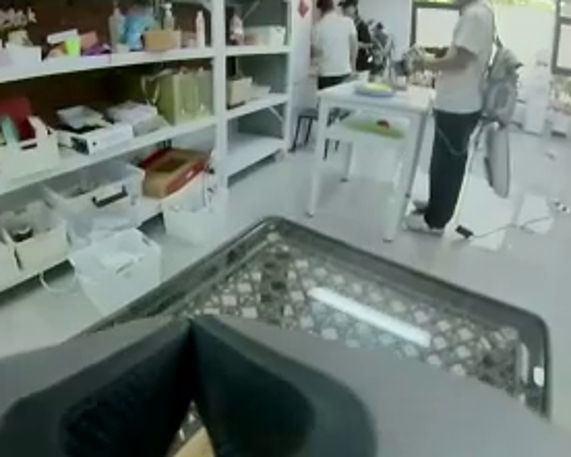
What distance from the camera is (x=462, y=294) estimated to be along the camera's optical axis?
592mm

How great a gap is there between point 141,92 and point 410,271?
1620 millimetres

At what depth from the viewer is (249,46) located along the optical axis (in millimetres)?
1936

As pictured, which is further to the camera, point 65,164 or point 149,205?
point 149,205

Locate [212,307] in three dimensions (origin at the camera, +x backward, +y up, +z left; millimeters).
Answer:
(-542, -140, 123)

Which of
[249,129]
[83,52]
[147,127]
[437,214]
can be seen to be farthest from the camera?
[249,129]

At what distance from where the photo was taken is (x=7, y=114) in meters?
0.907

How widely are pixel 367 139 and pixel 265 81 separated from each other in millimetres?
1388

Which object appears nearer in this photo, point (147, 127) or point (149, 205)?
point (147, 127)

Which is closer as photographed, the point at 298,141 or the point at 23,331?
the point at 23,331

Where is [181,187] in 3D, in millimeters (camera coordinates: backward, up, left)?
(-1843, 246, 637)

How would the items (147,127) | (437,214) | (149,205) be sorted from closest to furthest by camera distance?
(147,127), (149,205), (437,214)

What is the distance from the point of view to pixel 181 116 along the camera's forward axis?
5.207 feet

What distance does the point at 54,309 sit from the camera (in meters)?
1.165

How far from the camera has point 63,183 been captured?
1342 mm

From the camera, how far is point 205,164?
209.4 cm

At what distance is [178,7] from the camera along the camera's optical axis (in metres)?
1.922

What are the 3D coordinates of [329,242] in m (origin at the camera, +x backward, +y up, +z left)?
(-0.705, -0.032, -0.096)

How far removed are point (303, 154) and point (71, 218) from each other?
237.3cm

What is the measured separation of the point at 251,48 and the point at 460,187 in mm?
1609

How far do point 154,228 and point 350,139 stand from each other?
1.277m

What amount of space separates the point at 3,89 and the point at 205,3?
1.298 m

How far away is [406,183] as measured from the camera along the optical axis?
174.8cm
